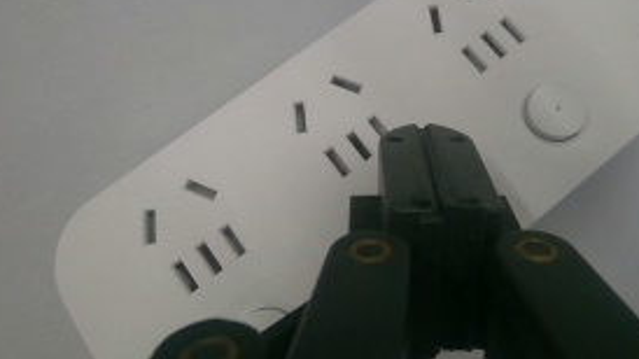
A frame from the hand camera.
The estimated width of the round button seen at (556, 115) is 1.4 cm.
The segment joining the round button seen at (556, 115) and the power strip seen at (535, 45) has a length of 1.9 cm.
